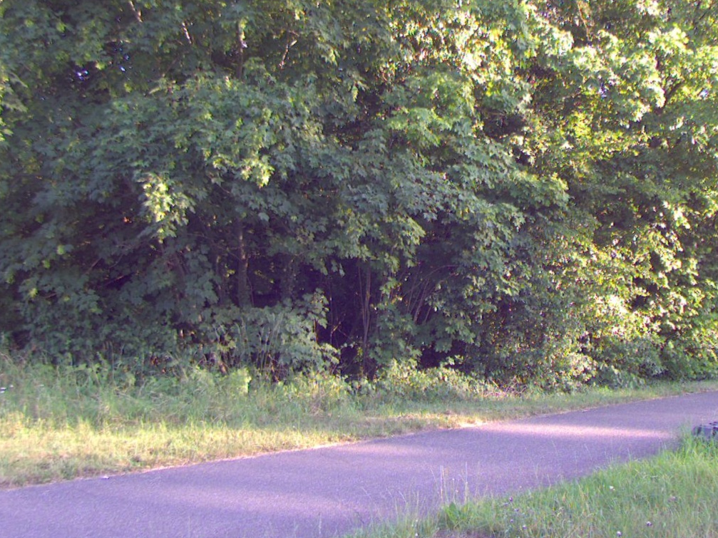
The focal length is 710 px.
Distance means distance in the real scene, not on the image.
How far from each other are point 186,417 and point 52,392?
2153mm

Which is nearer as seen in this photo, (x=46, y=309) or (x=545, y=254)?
(x=46, y=309)

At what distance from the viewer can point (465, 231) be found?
37.5ft

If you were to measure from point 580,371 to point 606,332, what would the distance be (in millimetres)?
1179

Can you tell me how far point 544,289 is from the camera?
12.0 m

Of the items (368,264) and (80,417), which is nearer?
(80,417)

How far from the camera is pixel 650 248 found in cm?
1316

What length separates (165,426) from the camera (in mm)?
7400

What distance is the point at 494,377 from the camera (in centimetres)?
1242

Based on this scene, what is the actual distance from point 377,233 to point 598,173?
4342 mm

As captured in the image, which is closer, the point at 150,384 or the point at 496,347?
the point at 150,384

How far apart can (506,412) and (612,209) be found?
325 inches

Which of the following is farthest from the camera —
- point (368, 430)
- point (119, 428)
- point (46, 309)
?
point (46, 309)

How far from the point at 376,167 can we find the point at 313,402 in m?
3.07

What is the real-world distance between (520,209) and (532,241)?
57cm

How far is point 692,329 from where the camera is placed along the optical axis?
15512 mm

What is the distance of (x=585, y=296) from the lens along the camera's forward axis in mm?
13163

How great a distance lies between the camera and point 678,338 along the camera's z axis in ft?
49.6

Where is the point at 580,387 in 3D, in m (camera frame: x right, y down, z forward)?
(4.00, 2.05, 12.58)

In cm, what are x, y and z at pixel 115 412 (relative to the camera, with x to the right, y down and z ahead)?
(-263, 149, 758)

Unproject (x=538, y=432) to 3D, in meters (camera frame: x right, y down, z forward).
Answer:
(2.12, 1.86, 8.20)

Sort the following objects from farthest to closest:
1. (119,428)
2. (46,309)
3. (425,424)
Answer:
(46,309)
(425,424)
(119,428)

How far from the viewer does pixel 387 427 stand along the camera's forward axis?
8.03m
